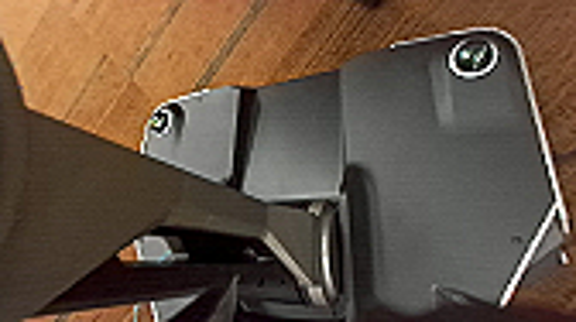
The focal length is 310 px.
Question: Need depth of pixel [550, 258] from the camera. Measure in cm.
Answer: Looks like 35.1 cm.

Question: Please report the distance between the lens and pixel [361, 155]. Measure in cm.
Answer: It's roughly 42.9 cm from the lens.

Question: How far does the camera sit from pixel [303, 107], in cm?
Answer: Estimated at 54.2 cm.

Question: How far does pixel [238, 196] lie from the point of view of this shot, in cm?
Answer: I'd estimate 24.3 cm.

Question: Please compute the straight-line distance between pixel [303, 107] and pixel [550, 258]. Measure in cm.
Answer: It comes to 38.9 cm.

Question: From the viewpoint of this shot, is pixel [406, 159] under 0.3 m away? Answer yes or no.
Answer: No

